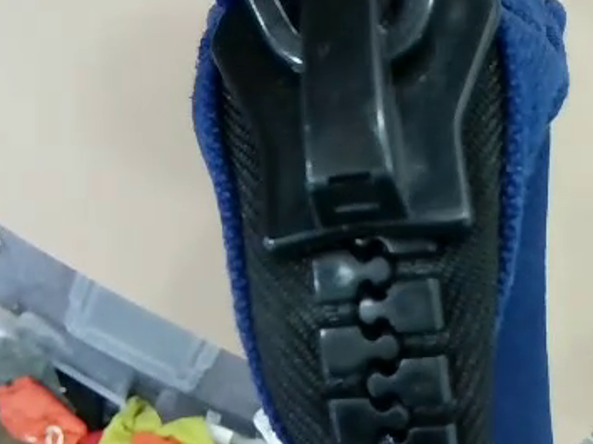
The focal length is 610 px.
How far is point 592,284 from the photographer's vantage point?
407 mm

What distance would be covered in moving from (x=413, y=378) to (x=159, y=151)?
35.1 cm

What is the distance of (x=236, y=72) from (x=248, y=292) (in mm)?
26

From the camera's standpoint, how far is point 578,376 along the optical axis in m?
0.440

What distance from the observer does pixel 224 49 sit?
0.235ft

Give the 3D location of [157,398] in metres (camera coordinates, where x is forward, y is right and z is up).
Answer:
(1.579, -0.387, -0.471)

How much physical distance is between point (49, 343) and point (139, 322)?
10.50 inches

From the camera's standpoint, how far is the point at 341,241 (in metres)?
0.061

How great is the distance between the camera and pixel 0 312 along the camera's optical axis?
1560 mm

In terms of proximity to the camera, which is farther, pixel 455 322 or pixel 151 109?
pixel 151 109

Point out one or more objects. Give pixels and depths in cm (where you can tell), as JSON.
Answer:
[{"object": "matt plastic zipper", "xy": [383, 404], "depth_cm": 6.1}, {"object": "fuzzy cloth pouch", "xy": [532, 77]}]

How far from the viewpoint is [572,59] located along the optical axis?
345 mm

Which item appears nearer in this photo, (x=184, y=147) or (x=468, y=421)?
(x=468, y=421)

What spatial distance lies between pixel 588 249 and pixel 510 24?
0.371 m

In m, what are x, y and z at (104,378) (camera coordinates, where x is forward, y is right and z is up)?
(1.539, -0.524, -0.407)

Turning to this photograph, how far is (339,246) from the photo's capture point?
0.061 meters

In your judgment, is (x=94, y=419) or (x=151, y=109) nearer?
(x=151, y=109)

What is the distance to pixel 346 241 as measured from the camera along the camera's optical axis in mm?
61
